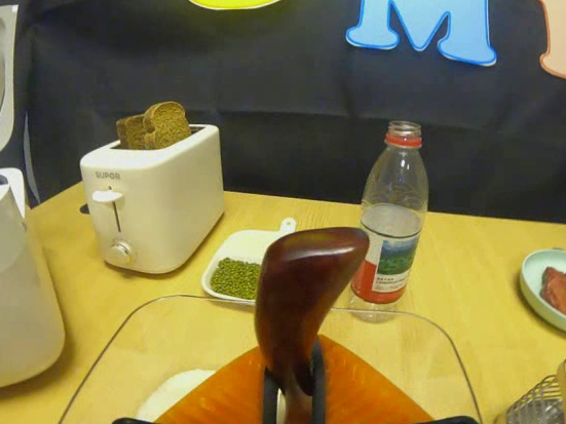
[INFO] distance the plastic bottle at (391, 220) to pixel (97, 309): 347 millimeters
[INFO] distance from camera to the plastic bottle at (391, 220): 281 millimeters
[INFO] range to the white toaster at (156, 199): 358 millimeters
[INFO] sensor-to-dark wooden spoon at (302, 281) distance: 86 millimeters
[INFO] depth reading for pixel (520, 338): 282 millimeters
